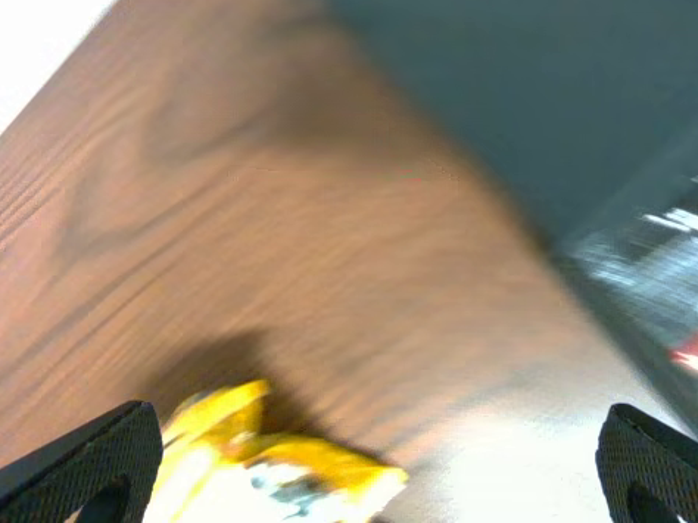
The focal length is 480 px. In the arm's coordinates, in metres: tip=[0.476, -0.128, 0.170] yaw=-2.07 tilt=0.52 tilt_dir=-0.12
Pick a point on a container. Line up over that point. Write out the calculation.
Container: at (563, 111)
Spot straight below the gripper: (437, 326)
Offset right in the image ≈ 0.064 m
Offset up in the image ≈ 0.114 m
Image right, in the arm's axes = (cos(yaw), sin(yaw)) = (cos(-2.07), sin(-2.07)) = (-0.479, -0.878)
Image up, in the arm's axes = (-sin(yaw), cos(yaw)) = (0.878, -0.479)
Move = offset right × image right + offset up × image up = 0.064 × (-0.479, -0.878) + 0.114 × (0.878, -0.479) = (0.069, -0.111) m
New position = tip + move = (0.476, -0.128) + (0.069, -0.111) = (0.545, -0.239) m
Length of the move = √(0.069² + (-0.111)²) = 0.131 m
Already lined up (within 0.02 m)? 0.131 ≥ 0.02, so no
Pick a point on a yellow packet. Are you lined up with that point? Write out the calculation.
Yellow packet: at (268, 461)
Spot straight below the gripper: (437, 326)
Offset right in the image ≈ -0.083 m
Offset up in the image ≈ -0.068 m
Image right, in the arm's axes = (cos(yaw), sin(yaw)) = (cos(-2.07), sin(-2.07)) = (-0.479, -0.878)
Image up, in the arm's axes = (-sin(yaw), cos(yaw)) = (0.878, -0.479)
Move = offset right × image right + offset up × image up = -0.083 × (-0.479, -0.878) + (-0.068) × (0.878, -0.479) = (-0.020, 0.105) m
New position = tip + move = (0.476, -0.128) + (-0.020, 0.105) = (0.456, -0.023) m
Length of the move = √((-0.020)² + 0.105²) = 0.107 m
Lined up (within 0.02 m)? 0.107 ≥ 0.02, so no
